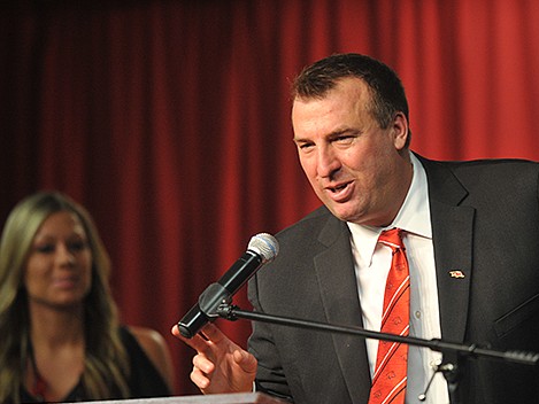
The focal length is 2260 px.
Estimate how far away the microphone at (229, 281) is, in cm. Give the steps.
Edge pixels: (273, 236), (180, 334)
Physical span parallel to the image plane ≈ 25.5 cm
Span in pixels = √((273 - 180)² + (334 - 236)²) = 135 px
Depth = focal length × physical span / span in pixels = 2260 × 25.5 / 135 = 426.9 cm
